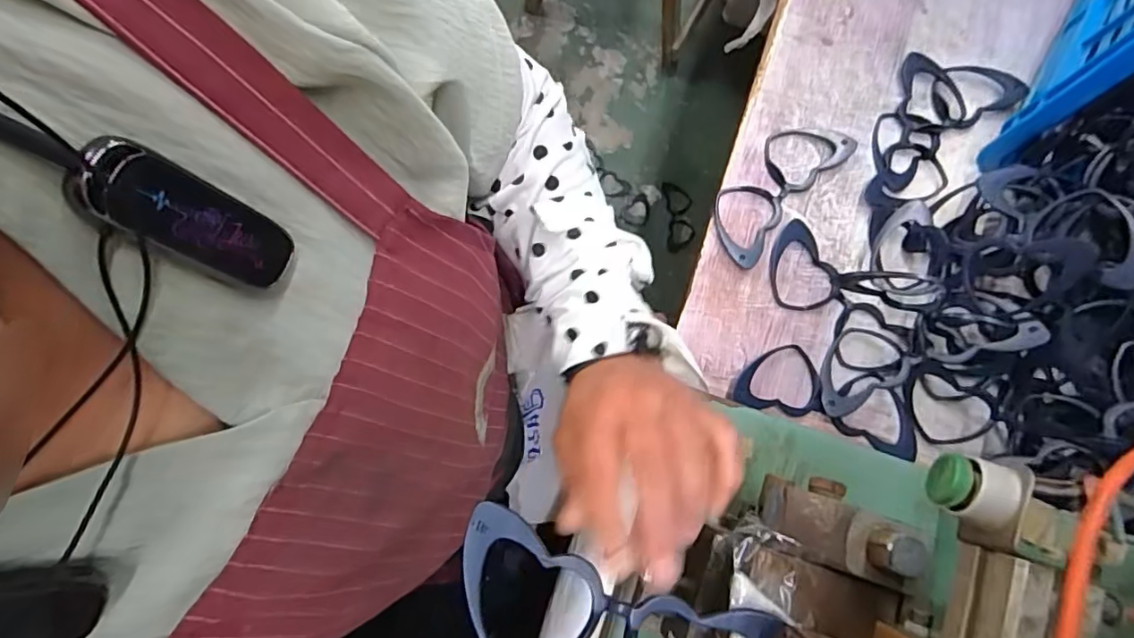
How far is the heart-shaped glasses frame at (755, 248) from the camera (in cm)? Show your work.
Edges: (841, 132), (729, 259)
True size: about 14.4 cm
Apparent size = sqrt((841 - 729)^2 + (259 - 132)^2) = 169 px
Focal length: about 570 px
Depth = focal length * true size / apparent size = 570 * 14.4 / 169 = 48.6 cm
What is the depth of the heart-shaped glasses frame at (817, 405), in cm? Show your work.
Edges: (735, 378), (917, 438)
True size: about 15.2 cm
Apparent size = sqrt((917 - 735)^2 + (438 - 378)^2) = 192 px
Depth = focal length * true size / apparent size = 570 * 15.2 / 192 = 45.1 cm
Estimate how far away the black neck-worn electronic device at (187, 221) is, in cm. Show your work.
Edges: (78, 154), (294, 253)
True size: about 7.5 cm
Apparent size = sqrt((294 - 78)^2 + (253 - 154)^2) = 238 px
Depth = focal length * true size / apparent size = 570 * 7.5 / 238 = 18.0 cm
